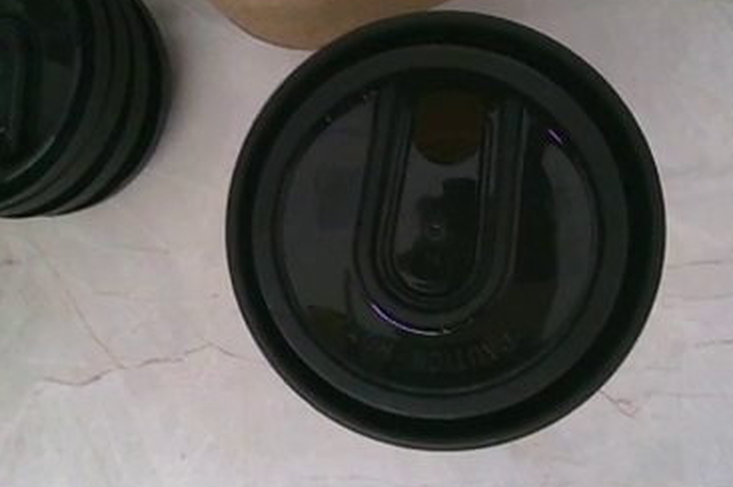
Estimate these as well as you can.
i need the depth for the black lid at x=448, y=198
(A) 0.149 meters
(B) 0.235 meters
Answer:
(A) 0.149 meters
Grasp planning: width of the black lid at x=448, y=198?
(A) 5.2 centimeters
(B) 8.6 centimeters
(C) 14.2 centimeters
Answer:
(B) 8.6 centimeters
